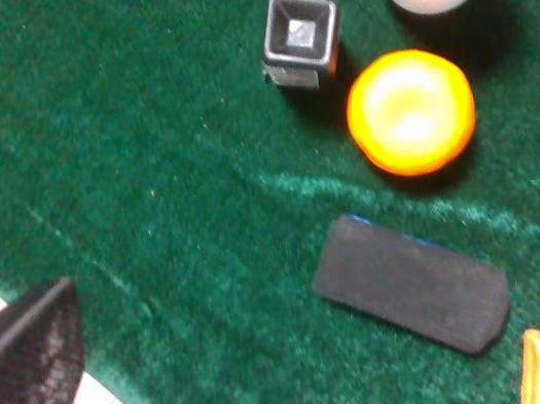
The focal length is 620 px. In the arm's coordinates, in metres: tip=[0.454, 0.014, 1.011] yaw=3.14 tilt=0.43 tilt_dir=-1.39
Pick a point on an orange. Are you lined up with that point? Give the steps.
Orange: pixel (411, 118)
Spot straight below the gripper: (336, 222)
Error right in the image: about 0.045 m
Error up in the image: about 0.062 m
Image right, in the arm's axes = (cos(yaw), sin(yaw)) = (cos(3.14), sin(3.14)) = (-1.000, 0.002)
Image up, in the arm's axes = (-sin(yaw), cos(yaw)) = (-0.002, -1.000)
Move = error right * image right + error up * image up = 0.045 * (-1.000, 0.002) + 0.062 * (-0.002, -1.000) = (-0.045, -0.062) m
Goal = tip + move = (0.454, 0.014) + (-0.045, -0.062) = (0.409, -0.048) m
Distance to move = sqrt((-0.045)^2 + (-0.062)^2) = 0.077 m
Lined up (within 0.02 m)? 0.077 >= 0.02, so no
